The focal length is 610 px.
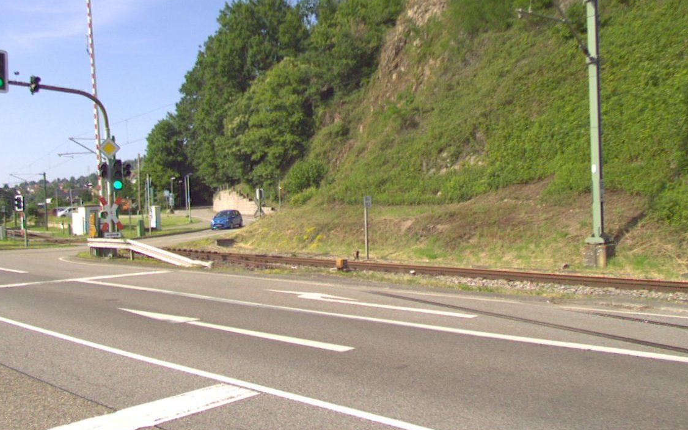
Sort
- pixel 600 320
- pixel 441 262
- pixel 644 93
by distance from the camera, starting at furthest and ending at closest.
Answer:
1. pixel 644 93
2. pixel 441 262
3. pixel 600 320

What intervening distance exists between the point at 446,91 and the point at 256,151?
39.0 m

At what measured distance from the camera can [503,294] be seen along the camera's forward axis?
1402 centimetres

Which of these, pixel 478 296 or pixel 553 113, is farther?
pixel 553 113

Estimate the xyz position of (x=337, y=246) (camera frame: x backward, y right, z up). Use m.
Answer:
(-27.29, -0.33, -1.36)

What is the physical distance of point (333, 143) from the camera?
214 ft

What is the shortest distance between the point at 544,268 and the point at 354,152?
143 ft

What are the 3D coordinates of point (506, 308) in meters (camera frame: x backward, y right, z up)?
(-11.22, 2.86, -1.62)

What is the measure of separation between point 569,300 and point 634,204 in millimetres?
8486

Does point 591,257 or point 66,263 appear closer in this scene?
point 591,257

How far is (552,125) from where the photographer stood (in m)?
25.8

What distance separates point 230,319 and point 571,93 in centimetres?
2100

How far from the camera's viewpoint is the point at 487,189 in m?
25.7

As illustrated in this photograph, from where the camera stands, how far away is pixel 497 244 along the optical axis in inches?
826

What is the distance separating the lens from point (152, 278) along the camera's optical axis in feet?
59.7

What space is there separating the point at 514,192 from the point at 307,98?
151ft

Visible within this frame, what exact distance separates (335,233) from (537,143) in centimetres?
939

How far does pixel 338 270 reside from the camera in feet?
69.8

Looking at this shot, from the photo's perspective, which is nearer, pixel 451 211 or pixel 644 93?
pixel 644 93

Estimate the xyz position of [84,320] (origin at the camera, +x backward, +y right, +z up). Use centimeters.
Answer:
(-1005, -445, -176)

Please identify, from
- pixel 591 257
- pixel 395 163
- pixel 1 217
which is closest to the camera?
pixel 591 257

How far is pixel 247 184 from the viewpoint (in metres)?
75.8

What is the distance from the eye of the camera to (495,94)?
96.7 feet
